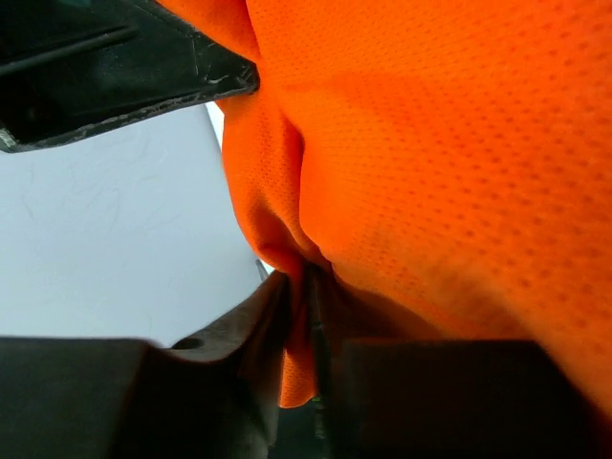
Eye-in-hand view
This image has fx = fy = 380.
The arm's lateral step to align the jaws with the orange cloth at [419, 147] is 0.024 m right.
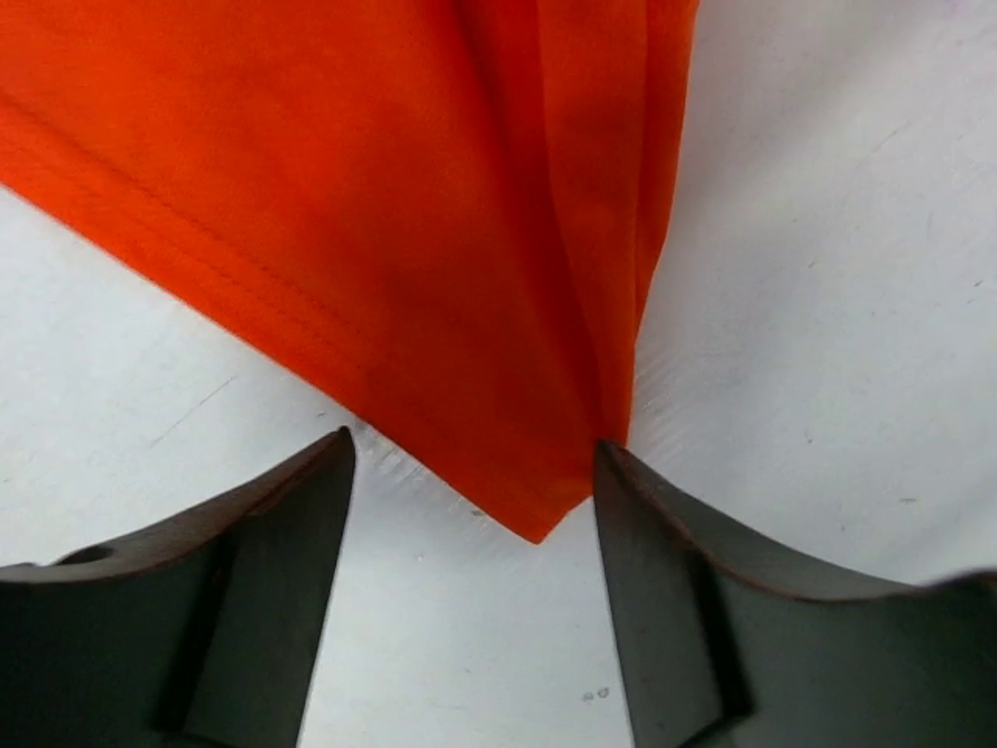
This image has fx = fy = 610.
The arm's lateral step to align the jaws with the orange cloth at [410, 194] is 0.014 m left.
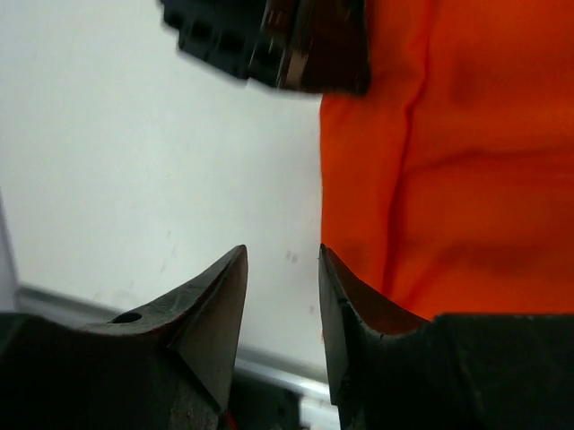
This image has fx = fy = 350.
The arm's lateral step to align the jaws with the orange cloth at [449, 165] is 0.089 m right.
